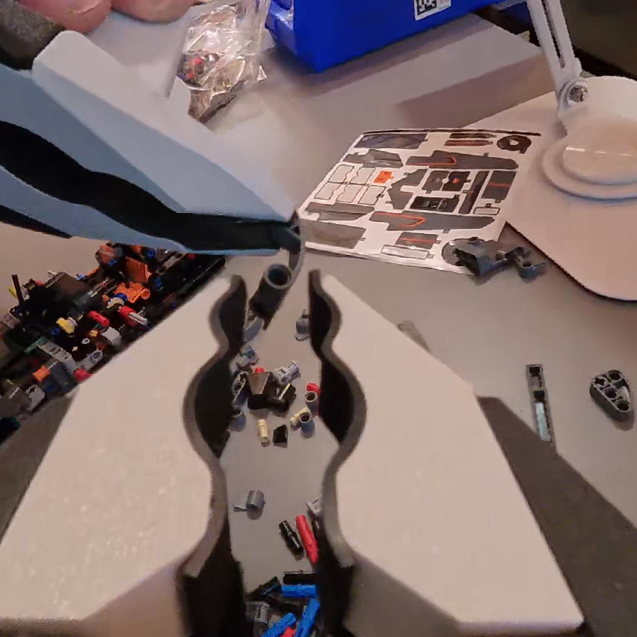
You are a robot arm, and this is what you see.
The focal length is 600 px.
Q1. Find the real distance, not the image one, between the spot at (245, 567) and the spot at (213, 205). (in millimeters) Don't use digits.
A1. One hundred ninety millimetres.

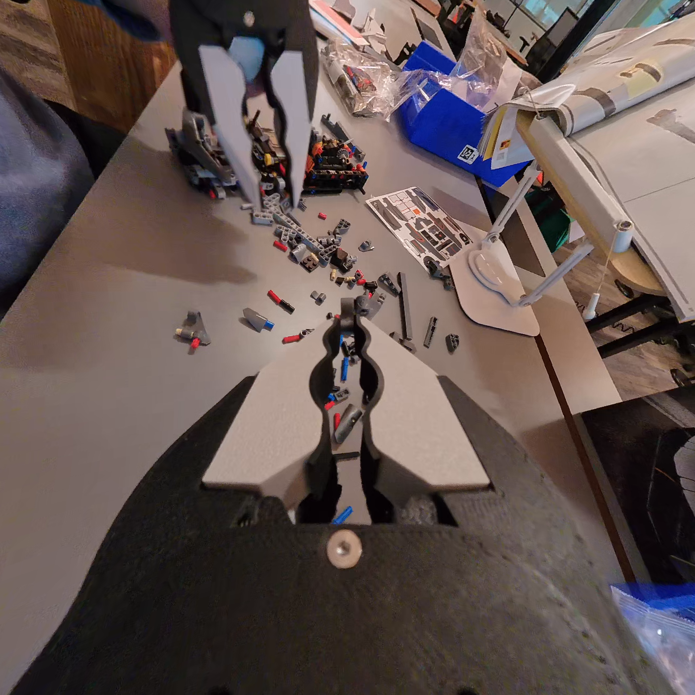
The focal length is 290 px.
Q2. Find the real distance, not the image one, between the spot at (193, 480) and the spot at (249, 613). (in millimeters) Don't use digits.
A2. Thirty-one millimetres.

